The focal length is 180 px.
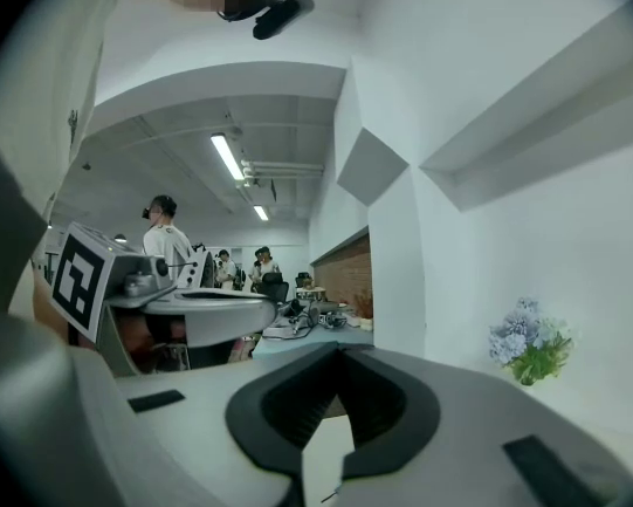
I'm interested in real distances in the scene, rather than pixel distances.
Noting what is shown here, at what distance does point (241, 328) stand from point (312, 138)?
2702 millimetres

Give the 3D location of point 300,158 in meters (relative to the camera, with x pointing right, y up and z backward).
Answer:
(-0.286, 1.529, -2.689)

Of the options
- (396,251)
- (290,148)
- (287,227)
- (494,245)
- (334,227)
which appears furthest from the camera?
(287,227)

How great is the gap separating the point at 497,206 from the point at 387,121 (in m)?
0.44

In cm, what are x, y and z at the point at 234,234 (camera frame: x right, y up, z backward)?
(-206.2, 47.3, -430.8)

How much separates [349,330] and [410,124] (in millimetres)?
1090

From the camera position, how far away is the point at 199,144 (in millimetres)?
2203

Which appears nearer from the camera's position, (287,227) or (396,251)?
(396,251)

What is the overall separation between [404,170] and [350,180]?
29.8 cm

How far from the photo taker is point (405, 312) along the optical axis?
1.732 ft

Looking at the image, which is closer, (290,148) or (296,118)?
(296,118)

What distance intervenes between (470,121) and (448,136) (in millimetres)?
76

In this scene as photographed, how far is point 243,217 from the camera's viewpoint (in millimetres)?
4361

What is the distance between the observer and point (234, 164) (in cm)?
250.3

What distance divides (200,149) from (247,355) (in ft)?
10.12

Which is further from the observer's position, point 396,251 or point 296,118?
point 296,118

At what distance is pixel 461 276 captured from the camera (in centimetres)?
43.6

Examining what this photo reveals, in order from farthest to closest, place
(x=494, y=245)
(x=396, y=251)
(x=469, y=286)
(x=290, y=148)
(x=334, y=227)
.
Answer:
(x=290, y=148)
(x=334, y=227)
(x=396, y=251)
(x=469, y=286)
(x=494, y=245)

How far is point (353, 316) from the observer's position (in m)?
1.10

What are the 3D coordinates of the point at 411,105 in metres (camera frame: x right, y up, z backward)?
(0.307, 0.509, -0.452)

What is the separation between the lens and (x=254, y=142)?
2.33 m

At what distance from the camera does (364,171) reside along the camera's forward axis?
65.5cm

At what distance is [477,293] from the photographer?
1.324 ft
